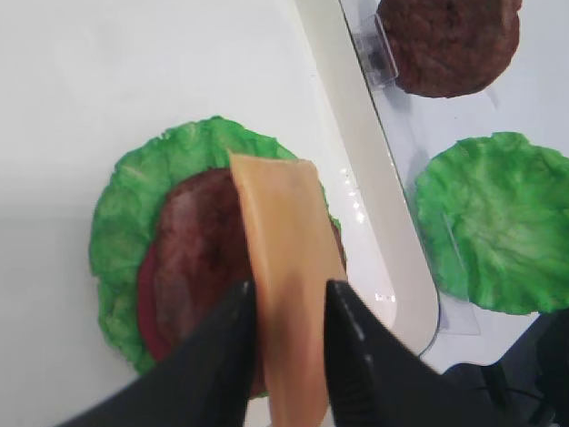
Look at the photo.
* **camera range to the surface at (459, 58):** 0.259 meters
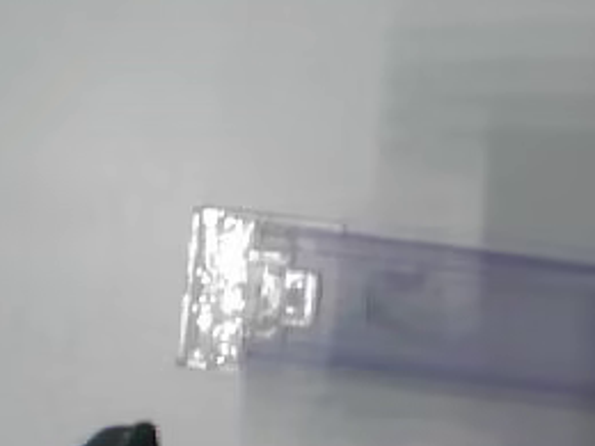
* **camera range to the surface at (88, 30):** 0.274 meters
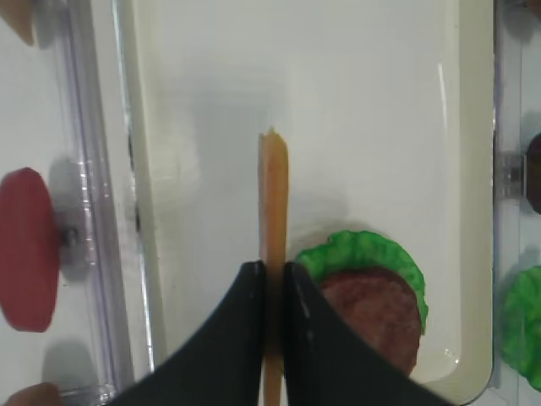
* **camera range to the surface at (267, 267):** 0.108 meters
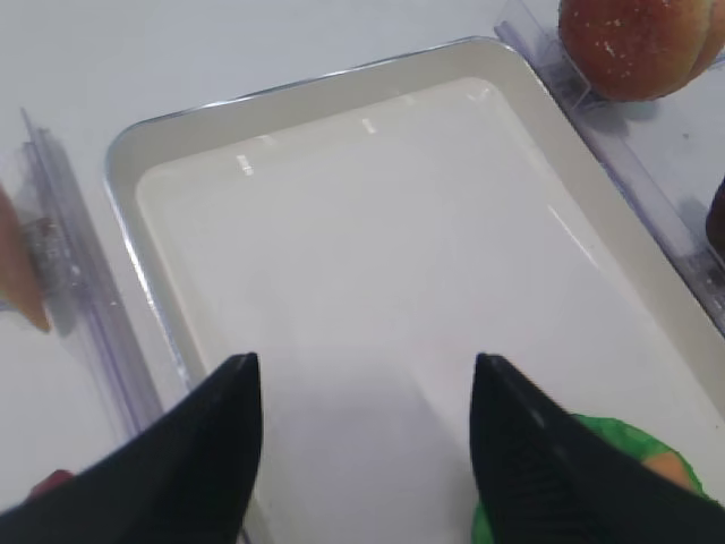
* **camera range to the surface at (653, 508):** 0.065 meters
